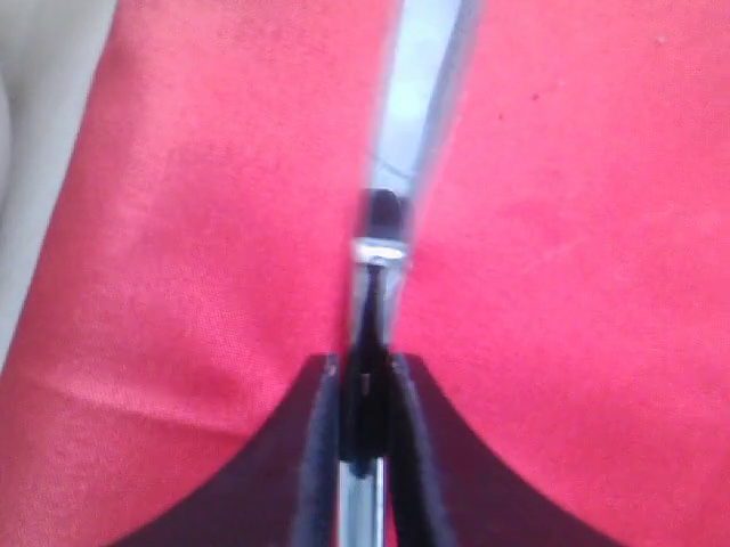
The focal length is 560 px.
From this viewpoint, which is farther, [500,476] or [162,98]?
[162,98]

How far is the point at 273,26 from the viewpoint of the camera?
0.111 metres

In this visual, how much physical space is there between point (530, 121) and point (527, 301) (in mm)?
37

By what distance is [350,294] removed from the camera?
11.7 cm

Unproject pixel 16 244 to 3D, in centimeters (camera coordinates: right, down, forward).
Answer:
(-7.1, -0.1, 11.6)

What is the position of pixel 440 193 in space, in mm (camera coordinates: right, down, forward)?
(16, -11, 115)

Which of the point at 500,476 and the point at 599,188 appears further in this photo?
the point at 599,188

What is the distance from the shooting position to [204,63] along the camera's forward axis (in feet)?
0.367

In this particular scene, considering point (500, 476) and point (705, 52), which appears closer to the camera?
point (500, 476)

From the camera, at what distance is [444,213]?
116 mm

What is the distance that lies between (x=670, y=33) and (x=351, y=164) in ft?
0.222

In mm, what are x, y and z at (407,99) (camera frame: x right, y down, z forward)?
(9, -30, 112)

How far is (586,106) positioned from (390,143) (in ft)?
0.129

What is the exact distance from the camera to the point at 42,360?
119 mm

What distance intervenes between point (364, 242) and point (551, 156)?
4.1 centimetres

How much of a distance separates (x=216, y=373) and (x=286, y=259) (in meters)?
0.029

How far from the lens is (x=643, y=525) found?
119 mm

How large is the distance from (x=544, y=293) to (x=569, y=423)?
1.09 inches

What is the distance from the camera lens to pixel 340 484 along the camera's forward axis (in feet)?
0.382

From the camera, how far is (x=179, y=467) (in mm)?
122

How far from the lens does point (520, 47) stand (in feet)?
0.365
